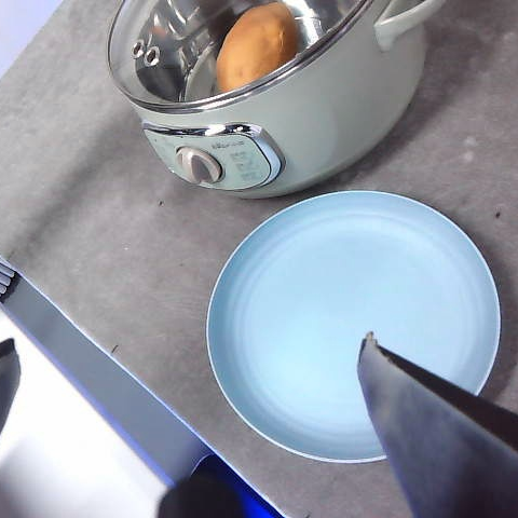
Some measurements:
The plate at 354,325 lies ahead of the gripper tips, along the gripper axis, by 19.9cm.
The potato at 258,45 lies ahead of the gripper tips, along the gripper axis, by 30.9cm.
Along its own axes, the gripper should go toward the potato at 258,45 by 5.5cm right and 8.9cm up.
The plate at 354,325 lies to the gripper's right.
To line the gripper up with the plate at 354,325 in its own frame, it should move 12.0cm right and 10.3cm down.
